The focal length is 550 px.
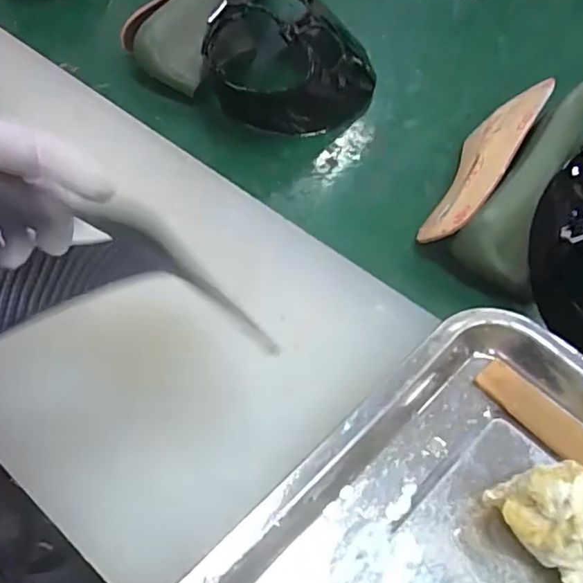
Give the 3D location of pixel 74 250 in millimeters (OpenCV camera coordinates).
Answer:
(-124, -22, 293)

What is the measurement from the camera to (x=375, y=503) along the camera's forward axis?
294 mm

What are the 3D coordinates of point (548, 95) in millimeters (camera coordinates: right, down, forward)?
(195, -151, 470)

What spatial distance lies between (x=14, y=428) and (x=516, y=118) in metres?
0.433

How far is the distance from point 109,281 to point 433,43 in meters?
0.444

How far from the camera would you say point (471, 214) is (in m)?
0.421

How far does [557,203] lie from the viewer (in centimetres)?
41.7

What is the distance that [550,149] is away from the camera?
1.419 feet

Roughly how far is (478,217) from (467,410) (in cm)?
15.1

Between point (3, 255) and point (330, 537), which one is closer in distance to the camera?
point (3, 255)

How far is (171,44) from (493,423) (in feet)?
1.406

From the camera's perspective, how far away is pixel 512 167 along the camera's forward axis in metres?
0.436

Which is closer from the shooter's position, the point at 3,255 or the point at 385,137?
the point at 3,255

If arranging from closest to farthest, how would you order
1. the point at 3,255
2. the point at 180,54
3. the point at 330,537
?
1. the point at 3,255
2. the point at 330,537
3. the point at 180,54

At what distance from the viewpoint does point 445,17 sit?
0.616 meters

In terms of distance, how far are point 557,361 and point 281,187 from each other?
0.830ft

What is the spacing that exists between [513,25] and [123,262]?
0.495 meters

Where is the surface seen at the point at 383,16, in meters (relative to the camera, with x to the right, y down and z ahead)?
(0.093, -0.297, 0.632)

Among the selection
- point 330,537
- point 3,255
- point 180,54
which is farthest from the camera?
point 180,54

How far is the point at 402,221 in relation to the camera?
1.530 ft

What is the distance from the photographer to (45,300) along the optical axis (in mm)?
306

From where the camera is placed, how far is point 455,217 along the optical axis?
0.432 m
